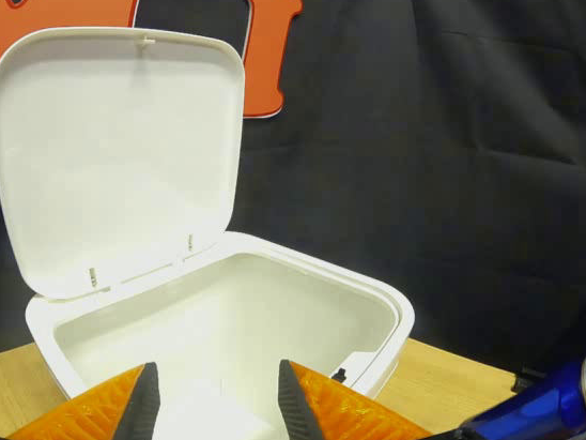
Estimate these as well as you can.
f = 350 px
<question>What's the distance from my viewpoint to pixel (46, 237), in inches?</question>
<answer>5.7 in from the camera.</answer>
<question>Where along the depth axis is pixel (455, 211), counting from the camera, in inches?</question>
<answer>It's about 26.7 in away.</answer>
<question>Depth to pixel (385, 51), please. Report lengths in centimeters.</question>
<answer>About 54.5 cm from the camera.</answer>
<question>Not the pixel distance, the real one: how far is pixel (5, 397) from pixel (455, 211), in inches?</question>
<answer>I'd say 34.3 in.</answer>
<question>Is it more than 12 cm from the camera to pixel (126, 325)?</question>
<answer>Yep</answer>
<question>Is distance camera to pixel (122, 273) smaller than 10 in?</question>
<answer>Yep</answer>
